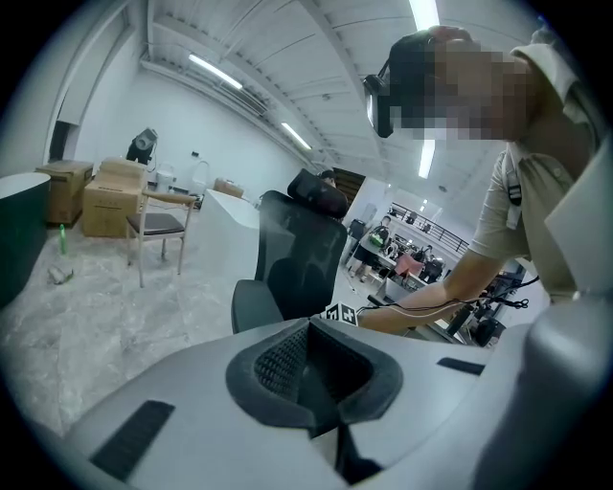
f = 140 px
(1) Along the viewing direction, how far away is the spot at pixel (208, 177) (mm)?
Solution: About 3225mm.
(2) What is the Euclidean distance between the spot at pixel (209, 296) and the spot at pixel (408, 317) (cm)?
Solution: About 127.5cm.
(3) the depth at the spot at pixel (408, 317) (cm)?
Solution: About 31.6cm.
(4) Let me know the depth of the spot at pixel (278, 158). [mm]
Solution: About 4302mm.
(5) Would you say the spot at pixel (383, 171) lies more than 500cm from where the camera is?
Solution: No.
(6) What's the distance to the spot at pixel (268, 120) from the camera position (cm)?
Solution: About 331.4cm.
